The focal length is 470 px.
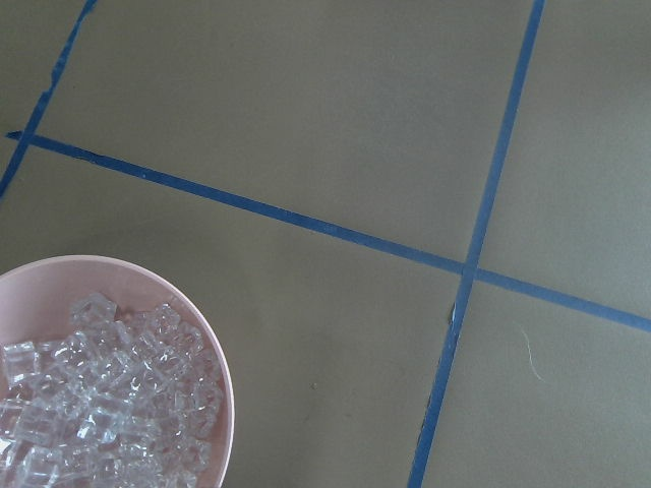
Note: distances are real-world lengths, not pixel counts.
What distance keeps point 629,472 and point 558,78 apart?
1.088 feet

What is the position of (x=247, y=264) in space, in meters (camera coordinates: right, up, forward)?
(-0.066, -0.019, 0.391)

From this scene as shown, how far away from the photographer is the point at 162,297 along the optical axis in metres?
0.331

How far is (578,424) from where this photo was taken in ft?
1.198

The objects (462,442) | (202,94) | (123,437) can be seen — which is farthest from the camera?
(202,94)

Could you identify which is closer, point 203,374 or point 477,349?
point 203,374

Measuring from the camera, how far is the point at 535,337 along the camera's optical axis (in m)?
0.379

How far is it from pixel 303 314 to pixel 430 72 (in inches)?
9.62

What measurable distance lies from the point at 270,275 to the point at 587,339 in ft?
0.860

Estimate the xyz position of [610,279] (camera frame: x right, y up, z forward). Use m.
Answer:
(0.234, -0.030, 0.388)

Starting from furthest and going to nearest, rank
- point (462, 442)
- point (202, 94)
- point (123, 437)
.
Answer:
point (202, 94) > point (462, 442) > point (123, 437)

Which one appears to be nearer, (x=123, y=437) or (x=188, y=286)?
(x=123, y=437)

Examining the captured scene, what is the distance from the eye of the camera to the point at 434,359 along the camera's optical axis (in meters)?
0.375

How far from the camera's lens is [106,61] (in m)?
0.429

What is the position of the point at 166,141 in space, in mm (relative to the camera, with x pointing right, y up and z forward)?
(-141, 89, 413)

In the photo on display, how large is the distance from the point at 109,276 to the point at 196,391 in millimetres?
101

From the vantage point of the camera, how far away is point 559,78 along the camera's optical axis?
42.4cm

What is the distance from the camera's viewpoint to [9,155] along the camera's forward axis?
1.351 ft

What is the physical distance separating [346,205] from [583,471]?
0.277m

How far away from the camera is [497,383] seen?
371 mm

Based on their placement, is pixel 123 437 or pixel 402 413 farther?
pixel 402 413

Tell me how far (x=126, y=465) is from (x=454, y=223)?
0.306 meters

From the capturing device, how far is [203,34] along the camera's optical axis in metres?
0.434
